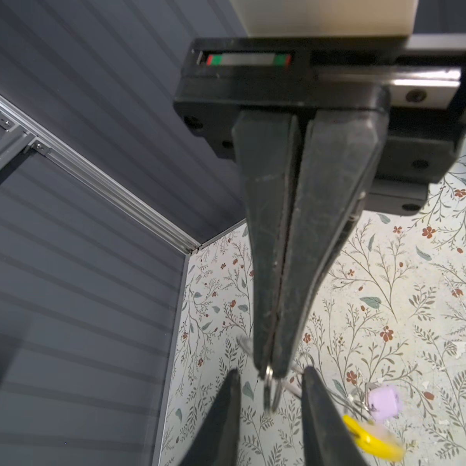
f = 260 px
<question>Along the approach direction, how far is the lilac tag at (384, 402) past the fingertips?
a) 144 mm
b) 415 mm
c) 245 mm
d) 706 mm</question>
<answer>a</answer>
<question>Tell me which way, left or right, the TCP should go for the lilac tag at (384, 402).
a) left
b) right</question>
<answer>b</answer>
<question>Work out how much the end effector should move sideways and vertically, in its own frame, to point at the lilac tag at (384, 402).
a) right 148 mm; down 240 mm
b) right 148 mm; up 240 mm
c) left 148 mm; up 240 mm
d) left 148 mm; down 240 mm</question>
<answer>a</answer>
